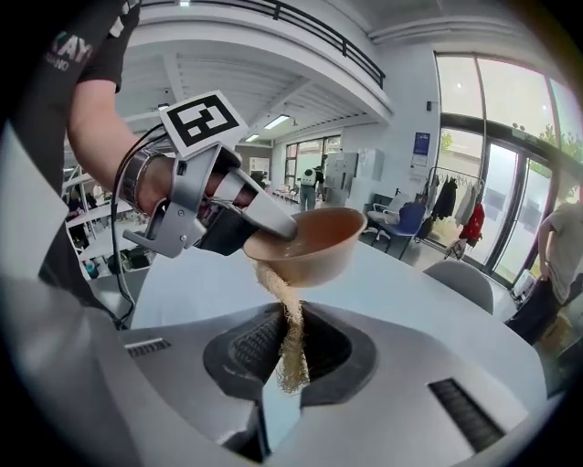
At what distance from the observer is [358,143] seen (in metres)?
2.837

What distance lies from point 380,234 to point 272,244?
8.994 ft

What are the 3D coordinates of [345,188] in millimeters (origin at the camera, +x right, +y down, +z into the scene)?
(1287, -1066, 3050)

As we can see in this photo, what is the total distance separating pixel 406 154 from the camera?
2061 mm

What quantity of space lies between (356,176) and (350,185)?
9.33 inches

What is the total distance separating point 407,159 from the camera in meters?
2.072

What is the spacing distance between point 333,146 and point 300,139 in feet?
5.256

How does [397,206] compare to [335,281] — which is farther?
[397,206]

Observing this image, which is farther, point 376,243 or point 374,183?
point 374,183

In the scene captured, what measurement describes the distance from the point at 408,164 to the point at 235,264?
337.0 cm

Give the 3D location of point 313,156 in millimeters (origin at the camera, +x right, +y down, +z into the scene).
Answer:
(767, -2666, 4378)

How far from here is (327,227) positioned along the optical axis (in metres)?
0.159

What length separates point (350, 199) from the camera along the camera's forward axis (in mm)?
3003

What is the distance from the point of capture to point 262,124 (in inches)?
144.37

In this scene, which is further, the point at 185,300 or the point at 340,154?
the point at 340,154

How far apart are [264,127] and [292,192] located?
98.89 inches

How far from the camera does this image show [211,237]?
0.146 meters

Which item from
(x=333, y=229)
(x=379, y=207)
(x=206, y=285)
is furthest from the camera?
(x=379, y=207)

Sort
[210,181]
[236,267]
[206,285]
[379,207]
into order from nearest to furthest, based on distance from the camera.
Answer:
1. [210,181]
2. [206,285]
3. [236,267]
4. [379,207]

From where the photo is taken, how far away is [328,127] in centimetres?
330.4

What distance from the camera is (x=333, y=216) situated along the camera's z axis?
0.153 metres

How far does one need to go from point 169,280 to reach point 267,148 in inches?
244.16

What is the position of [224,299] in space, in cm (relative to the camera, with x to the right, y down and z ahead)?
(-13.3, 13.0, 24.2)
